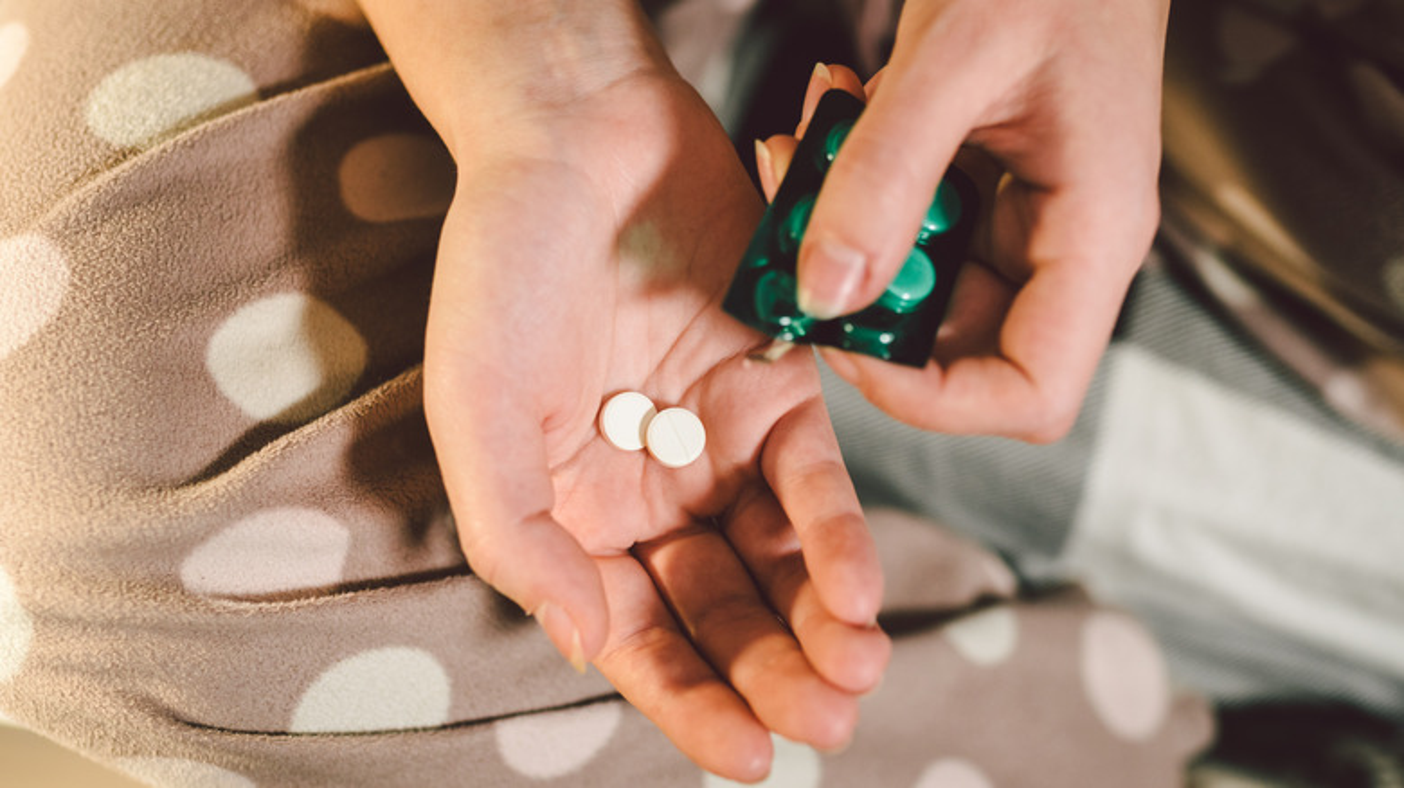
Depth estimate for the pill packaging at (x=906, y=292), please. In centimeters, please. Maybe 22 cm.
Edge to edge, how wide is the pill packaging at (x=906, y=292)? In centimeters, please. Just about 4 cm.
